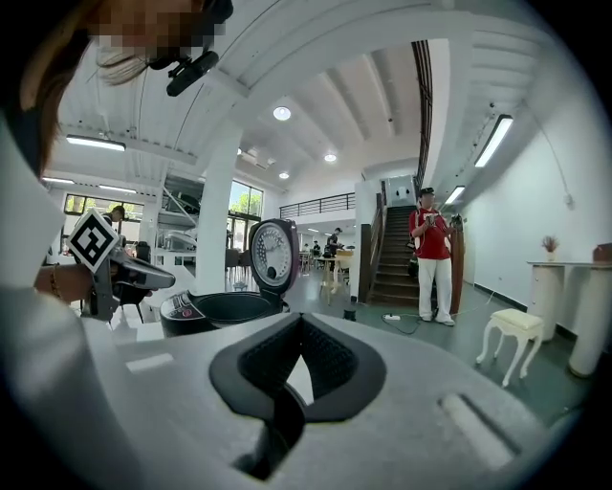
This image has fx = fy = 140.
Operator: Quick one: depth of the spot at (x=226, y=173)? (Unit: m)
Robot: 1.378 m
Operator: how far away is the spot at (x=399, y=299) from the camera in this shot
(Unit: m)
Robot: 1.929 m
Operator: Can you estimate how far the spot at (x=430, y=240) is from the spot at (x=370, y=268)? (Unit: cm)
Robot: 103.6 cm
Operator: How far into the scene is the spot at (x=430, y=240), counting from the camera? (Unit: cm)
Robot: 138.7 cm
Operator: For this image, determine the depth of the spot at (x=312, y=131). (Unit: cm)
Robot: 478.2 cm
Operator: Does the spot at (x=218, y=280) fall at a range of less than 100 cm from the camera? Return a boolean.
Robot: False
